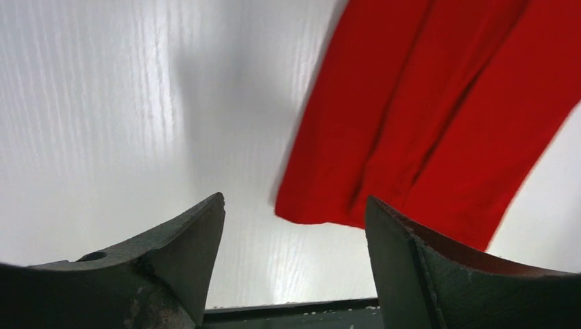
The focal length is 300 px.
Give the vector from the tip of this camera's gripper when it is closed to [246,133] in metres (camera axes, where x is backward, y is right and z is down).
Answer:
(-0.039, -0.030, -0.039)

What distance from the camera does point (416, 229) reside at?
3.95 inches

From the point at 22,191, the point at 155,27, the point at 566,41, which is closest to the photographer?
the point at 155,27

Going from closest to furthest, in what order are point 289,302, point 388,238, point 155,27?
point 388,238, point 155,27, point 289,302

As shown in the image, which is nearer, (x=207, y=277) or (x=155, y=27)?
(x=207, y=277)

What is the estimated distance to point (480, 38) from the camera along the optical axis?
7.32 inches

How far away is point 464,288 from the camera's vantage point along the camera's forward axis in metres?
0.06

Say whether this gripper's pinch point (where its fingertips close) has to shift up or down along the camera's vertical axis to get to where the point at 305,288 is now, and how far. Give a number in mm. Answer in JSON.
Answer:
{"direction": "down", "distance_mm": 91}

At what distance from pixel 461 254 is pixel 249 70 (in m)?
0.14

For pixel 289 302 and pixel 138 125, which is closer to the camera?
pixel 138 125

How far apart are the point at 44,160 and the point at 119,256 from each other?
143mm

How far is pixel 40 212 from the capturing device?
0.18 metres

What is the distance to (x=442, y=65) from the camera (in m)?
0.19

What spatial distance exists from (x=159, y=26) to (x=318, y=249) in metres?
0.19

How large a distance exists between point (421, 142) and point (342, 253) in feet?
0.37

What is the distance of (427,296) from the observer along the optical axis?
0.262ft

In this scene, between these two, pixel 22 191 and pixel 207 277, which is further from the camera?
pixel 22 191

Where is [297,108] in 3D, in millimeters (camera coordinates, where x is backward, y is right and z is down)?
(-188, 1, -37)

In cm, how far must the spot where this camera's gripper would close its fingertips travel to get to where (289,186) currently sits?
5.9

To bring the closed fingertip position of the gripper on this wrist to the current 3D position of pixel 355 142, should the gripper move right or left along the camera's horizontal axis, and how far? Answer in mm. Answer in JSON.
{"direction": "right", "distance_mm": 42}

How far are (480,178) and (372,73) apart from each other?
0.14m

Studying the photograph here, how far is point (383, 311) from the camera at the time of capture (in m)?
0.12

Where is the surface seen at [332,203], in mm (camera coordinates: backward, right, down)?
(-221, 27, 27)

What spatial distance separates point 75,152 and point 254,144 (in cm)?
10.5

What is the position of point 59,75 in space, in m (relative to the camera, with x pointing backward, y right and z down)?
(-0.153, -0.124, -0.048)

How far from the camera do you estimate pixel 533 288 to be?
0.05m

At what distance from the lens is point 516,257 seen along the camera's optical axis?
1.015 ft
